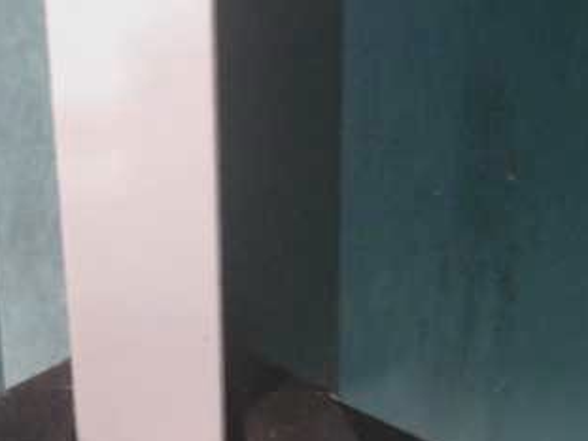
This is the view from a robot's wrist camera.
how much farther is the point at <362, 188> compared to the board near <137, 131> 2.1 inches.
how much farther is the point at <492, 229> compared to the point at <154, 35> 2.3 inches.
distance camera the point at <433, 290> 6.7 inches.
